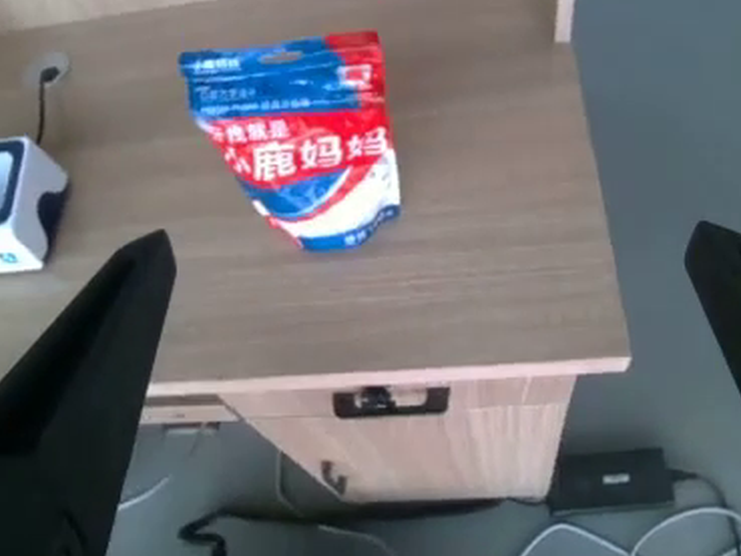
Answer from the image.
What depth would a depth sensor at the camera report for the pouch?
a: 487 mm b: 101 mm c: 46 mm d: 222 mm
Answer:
a
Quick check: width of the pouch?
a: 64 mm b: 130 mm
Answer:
b
